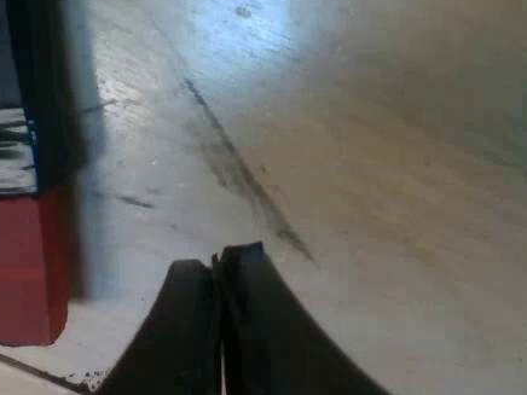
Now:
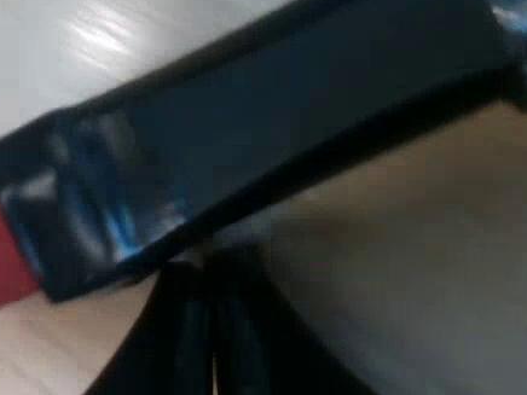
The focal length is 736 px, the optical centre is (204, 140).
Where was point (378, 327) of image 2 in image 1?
out of view
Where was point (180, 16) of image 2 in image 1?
out of view
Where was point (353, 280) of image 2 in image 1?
out of view
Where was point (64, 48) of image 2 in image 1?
out of view
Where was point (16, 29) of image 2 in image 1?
out of view
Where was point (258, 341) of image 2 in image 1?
on the gripper
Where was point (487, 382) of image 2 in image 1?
out of view
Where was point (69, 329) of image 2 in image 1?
out of view
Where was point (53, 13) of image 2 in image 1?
out of view
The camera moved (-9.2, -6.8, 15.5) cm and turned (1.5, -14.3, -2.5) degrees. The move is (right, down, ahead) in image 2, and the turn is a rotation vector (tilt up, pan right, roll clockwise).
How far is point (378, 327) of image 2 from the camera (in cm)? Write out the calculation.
In image 1: out of view, so can't triangulate
Depth: about 10.6 cm
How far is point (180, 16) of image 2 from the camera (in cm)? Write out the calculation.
In image 1: out of view, so can't triangulate
Depth: about 10.9 cm
